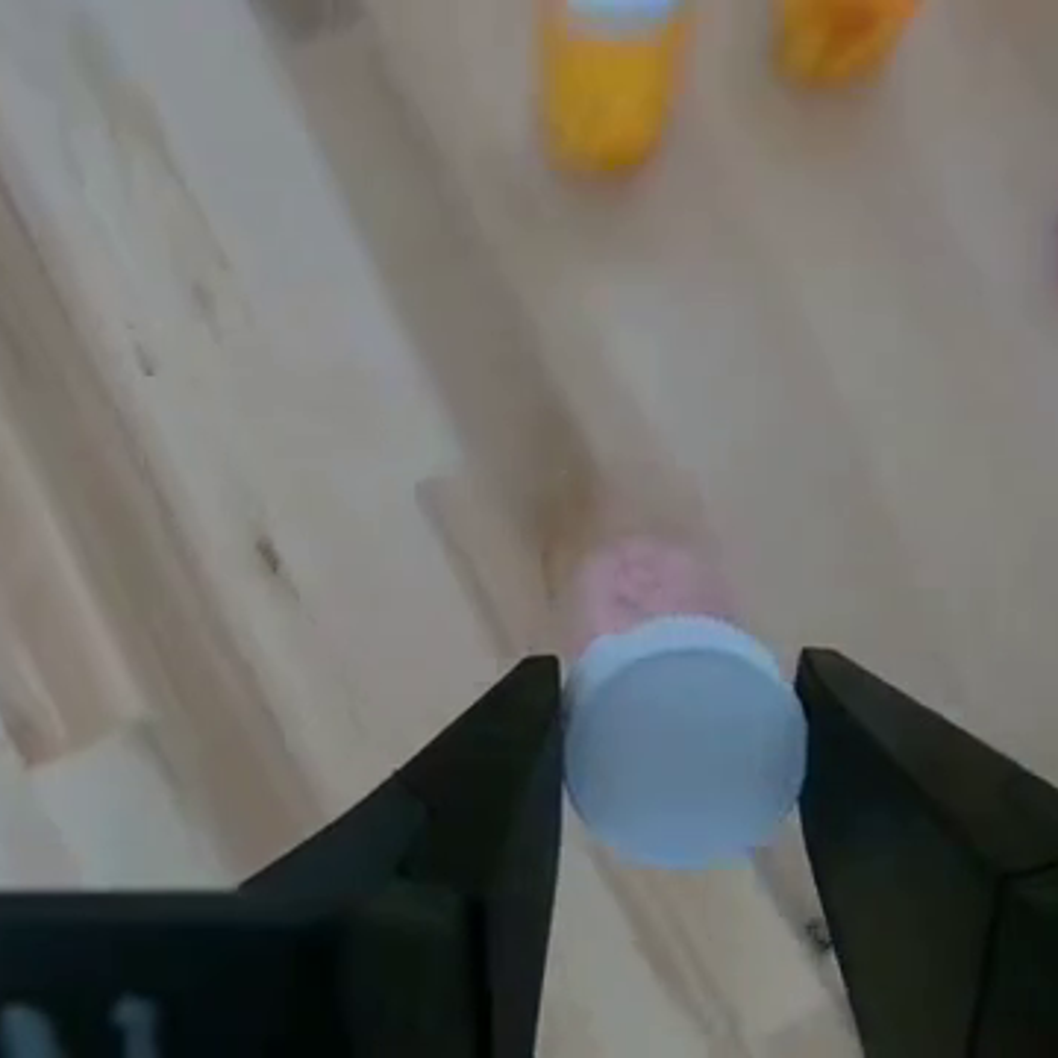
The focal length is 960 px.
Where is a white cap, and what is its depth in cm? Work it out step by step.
Position in the image: (689, 733)
Edge pixels: (686, 618), (686, 868)
Span in the image = 868 − 618 = 250 px
True span ≈ 2.6 cm
Distance from the camera = focal length × true span ÷ span in the image = 960 × 2.6 ÷ 250 = 10.0 cm
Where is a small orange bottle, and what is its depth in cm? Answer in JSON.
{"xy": [630, 72], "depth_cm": 13.6}
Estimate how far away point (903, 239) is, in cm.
16.8
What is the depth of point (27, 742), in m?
0.308
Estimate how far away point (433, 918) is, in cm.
5.6
